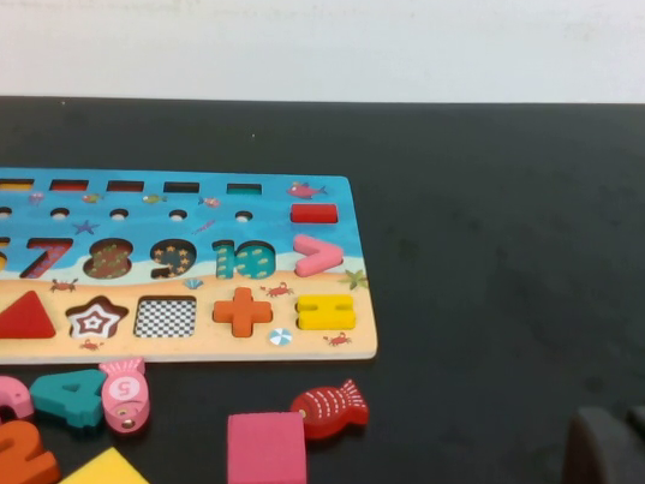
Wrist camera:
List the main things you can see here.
puzzle board, number pieces, toy fish, colored blocks, dark table
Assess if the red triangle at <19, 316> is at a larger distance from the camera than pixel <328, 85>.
No.
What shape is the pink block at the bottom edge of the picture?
It looks like a square block.
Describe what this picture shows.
A colorful sea-themed puzzle board sits on a dark table, with loose number pieces, fish and blocks in front of it.
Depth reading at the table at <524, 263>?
About 429 mm.
